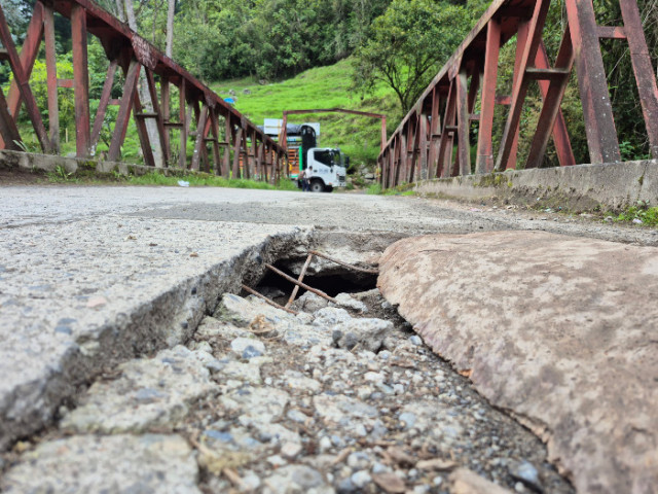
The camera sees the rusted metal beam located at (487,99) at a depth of 4.26 metres.
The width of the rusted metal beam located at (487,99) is 0.11 metres.
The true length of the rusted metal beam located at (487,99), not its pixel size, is 1.40 metres.
